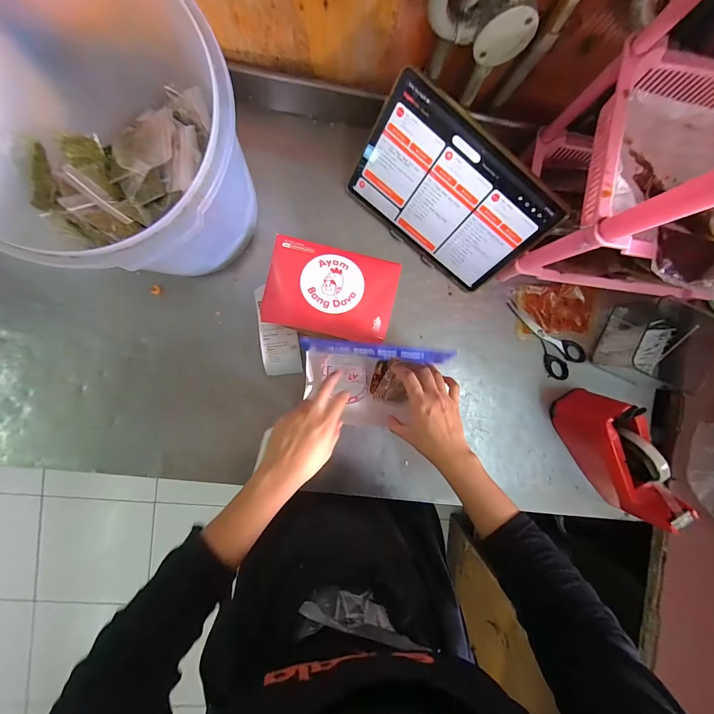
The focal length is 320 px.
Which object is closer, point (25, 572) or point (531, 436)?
point (531, 436)

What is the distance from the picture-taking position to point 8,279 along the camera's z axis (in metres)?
0.47

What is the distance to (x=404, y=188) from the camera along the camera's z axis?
44.6 cm

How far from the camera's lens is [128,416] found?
1.593 ft

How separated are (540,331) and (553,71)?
1.138 feet

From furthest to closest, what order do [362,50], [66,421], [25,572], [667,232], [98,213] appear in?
[25,572] → [66,421] → [362,50] → [98,213] → [667,232]

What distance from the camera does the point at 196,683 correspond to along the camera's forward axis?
0.29 metres

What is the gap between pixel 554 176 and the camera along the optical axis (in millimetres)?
491

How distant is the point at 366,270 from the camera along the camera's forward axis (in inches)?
17.22

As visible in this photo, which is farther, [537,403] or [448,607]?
[537,403]

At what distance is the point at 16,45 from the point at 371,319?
503 mm

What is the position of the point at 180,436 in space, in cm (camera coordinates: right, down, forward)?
(-26.6, 12.1, 48.5)

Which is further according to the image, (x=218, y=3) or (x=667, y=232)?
(x=218, y=3)

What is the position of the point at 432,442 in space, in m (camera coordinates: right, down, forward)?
(0.091, 0.103, 0.387)

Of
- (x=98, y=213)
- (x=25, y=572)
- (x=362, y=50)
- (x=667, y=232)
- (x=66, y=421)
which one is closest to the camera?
(x=667, y=232)

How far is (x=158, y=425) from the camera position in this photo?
485 mm

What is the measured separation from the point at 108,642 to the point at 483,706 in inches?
11.78

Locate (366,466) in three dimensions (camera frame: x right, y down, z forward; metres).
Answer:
(0.015, 0.174, 0.509)

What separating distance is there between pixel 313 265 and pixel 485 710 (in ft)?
1.41

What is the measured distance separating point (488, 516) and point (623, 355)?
36.4 cm

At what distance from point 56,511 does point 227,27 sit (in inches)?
84.29

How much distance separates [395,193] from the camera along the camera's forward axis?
0.46 metres

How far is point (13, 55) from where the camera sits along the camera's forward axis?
36.0cm
